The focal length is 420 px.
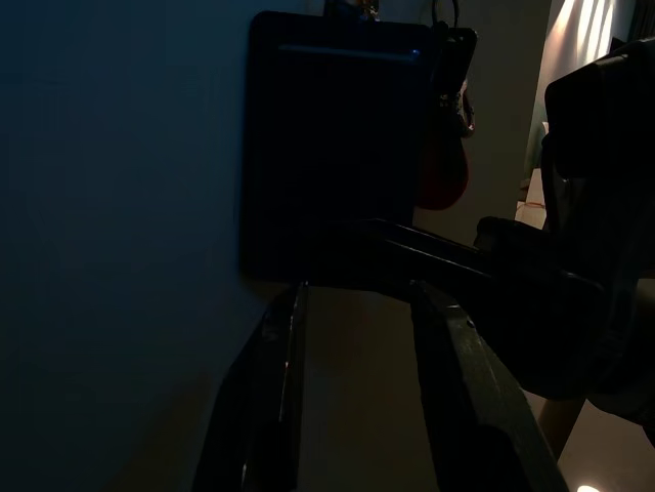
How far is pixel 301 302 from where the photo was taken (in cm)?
9.9

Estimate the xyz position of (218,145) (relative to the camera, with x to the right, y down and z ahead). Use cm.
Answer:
(-4.4, -3.9, 16.2)

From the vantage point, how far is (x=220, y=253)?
0.560 ft

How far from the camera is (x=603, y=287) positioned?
0.123 metres

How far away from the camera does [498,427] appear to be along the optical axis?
0.210 ft

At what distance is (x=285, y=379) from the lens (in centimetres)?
7.3

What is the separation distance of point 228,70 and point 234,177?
41 millimetres

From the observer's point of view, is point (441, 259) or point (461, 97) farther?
point (461, 97)

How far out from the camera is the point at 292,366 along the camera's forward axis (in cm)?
7.7

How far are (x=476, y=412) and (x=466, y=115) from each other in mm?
205

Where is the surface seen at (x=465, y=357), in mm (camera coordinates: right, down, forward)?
(24, 20, 75)

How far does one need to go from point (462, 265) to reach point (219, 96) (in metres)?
0.109

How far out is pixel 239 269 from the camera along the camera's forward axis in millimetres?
177

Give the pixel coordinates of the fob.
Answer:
(455,64)

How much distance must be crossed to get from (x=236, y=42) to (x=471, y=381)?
14.6 cm

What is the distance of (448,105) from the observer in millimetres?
221
